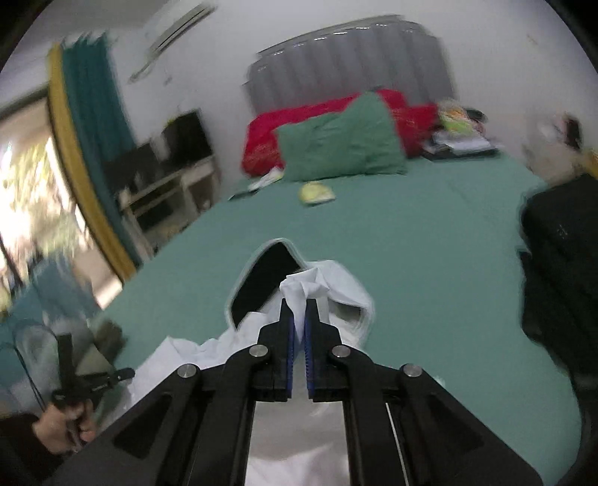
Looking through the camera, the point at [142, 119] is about 63.0 inches away.
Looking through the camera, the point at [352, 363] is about 2.8 inches away.
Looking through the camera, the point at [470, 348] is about 8.7 inches away.
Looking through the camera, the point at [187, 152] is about 63.6 inches away.
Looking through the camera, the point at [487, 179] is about 22.0 inches away.
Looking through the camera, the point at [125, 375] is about 10.0 inches away.
